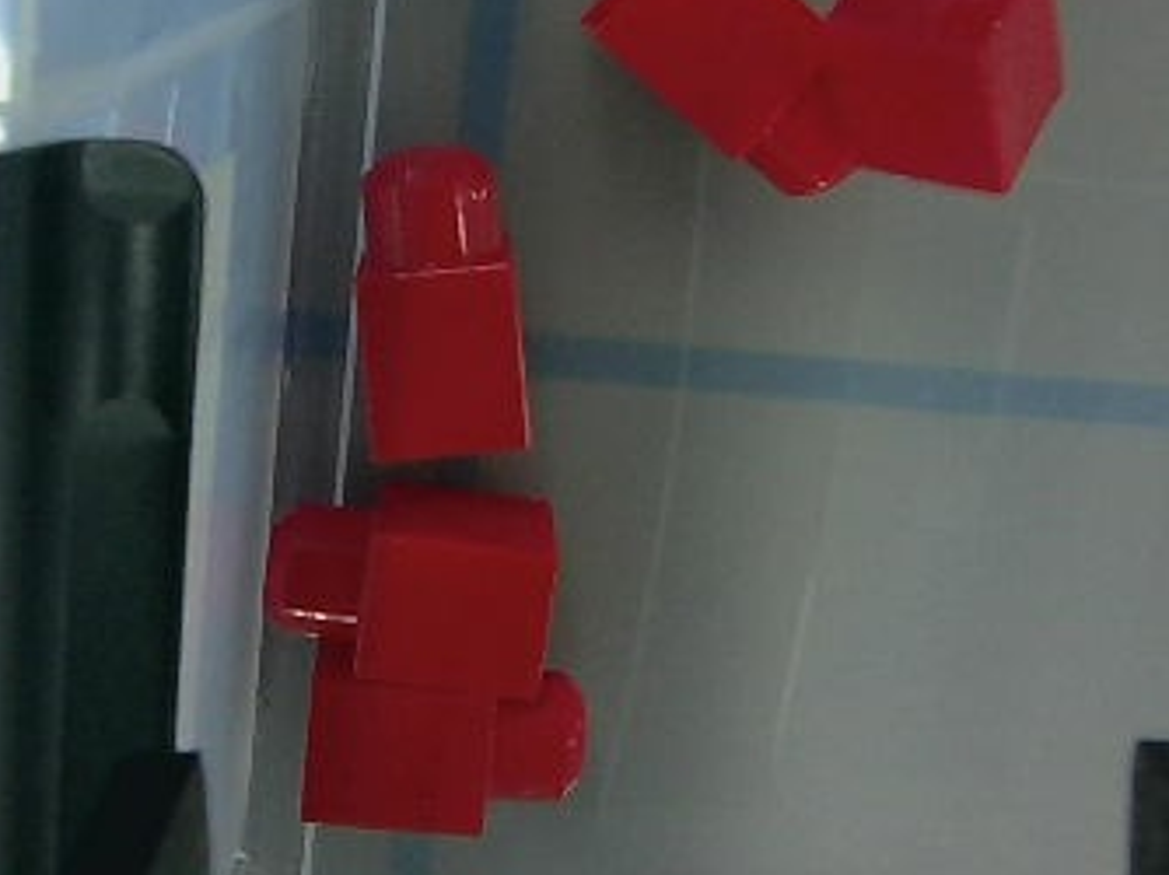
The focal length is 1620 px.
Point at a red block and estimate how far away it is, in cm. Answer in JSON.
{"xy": [435, 288], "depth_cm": 30.9}
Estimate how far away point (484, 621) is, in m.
0.32
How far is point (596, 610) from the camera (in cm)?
36.0
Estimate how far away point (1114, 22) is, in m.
0.34
